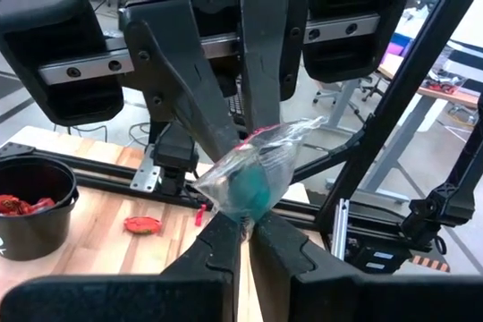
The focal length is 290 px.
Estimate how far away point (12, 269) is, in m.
0.441
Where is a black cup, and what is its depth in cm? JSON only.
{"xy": [33, 178], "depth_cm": 50.8}
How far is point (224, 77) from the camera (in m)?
0.158
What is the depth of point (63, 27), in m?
0.123
